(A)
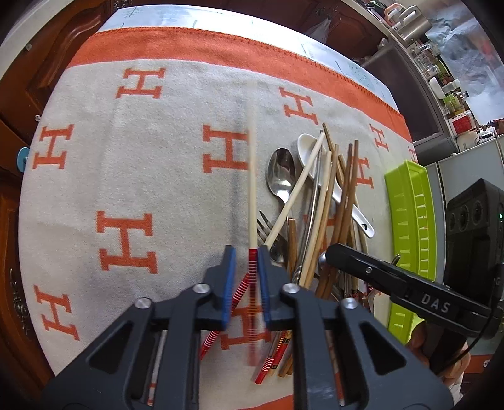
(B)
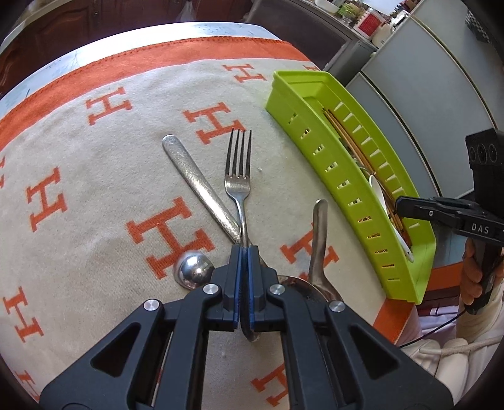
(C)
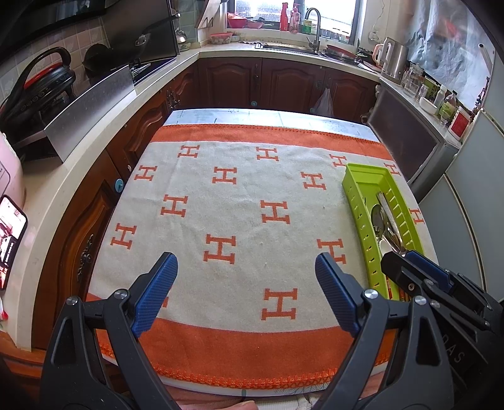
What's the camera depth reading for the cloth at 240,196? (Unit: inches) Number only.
13.5
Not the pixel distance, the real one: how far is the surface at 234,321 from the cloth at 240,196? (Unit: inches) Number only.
8.1
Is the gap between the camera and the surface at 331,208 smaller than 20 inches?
yes
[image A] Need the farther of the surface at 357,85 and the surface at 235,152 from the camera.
surface at 357,85
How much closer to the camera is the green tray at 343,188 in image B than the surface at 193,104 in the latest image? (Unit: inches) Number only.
30.3
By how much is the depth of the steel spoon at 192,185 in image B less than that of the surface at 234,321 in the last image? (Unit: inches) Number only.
3.0
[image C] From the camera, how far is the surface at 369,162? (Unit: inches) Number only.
16.6
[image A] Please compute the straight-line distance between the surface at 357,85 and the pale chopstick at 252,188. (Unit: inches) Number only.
12.4
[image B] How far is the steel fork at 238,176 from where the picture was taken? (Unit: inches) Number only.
6.1
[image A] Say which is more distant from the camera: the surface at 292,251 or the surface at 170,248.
surface at 292,251
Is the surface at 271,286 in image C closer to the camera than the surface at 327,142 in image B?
no
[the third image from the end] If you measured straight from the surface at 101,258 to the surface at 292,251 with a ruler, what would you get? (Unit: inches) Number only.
5.9
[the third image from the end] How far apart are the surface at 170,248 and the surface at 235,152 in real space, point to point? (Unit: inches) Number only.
3.7
